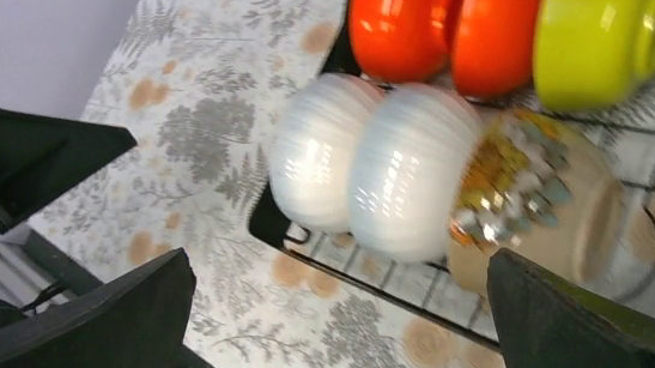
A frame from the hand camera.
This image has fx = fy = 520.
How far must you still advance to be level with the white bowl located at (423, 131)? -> ~13.6 centimeters.
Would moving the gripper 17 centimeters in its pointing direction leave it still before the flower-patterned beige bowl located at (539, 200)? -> No.
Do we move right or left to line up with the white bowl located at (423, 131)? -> Right.
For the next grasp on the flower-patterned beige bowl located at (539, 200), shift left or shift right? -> Right.
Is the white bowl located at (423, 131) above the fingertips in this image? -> Yes.
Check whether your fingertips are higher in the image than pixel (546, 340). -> Yes.
